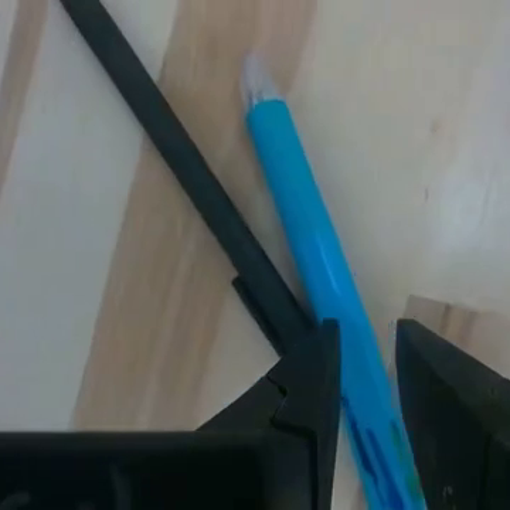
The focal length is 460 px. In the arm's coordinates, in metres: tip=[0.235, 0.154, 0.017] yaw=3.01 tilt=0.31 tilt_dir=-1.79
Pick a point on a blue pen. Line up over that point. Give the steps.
Blue pen: at (377, 434)
Going straight down, the gripper lands at: (360, 322)
Gap right in the picture ≈ 0.004 m
Gap up in the picture ≈ -0.031 m
Picture right, in the arm's axes = (cos(yaw), sin(yaw)) = (cos(3.01), sin(3.01)) = (-0.991, 0.131)
Picture up, in the arm's axes = (-sin(yaw), cos(yaw)) = (-0.131, -0.991)
Move = gap right × picture right + gap up × picture up = 0.004 × (-0.991, 0.131) + (-0.031) × (-0.131, -0.991) = (0.000, 0.031) m
Target = tip + move = (0.235, 0.154) + (0.000, 0.031) = (0.235, 0.185) m
Distance to move = √(0.000² + 0.031²) = 0.031 m
Lined up before moving (within 0.02 m)? 0.031 ≥ 0.02, so no
